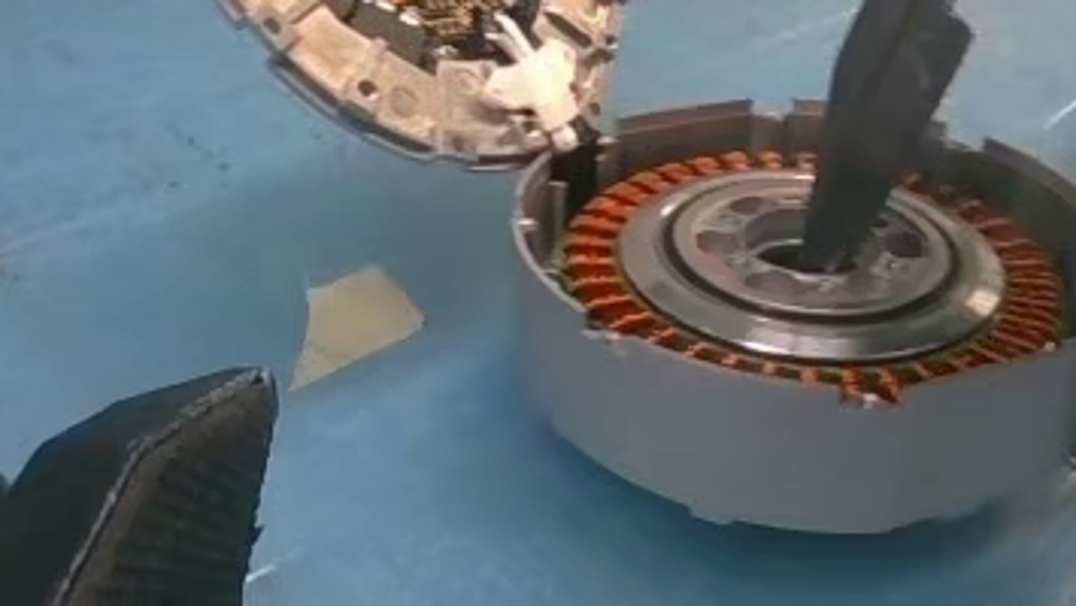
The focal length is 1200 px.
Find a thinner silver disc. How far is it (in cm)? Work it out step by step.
Position in the image: (710, 246)
Edges: (627, 231), (998, 307)
Size in pixels = √((998 − 627)² + (307 − 231)²) = 379 px
True size ≈ 5.9 cm
Depth = focal length × true size / size in pixels = 1200 × 5.9 / 379 = 18.7 cm
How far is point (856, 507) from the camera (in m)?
0.163
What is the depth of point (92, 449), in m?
0.080
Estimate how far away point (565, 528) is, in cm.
18.5
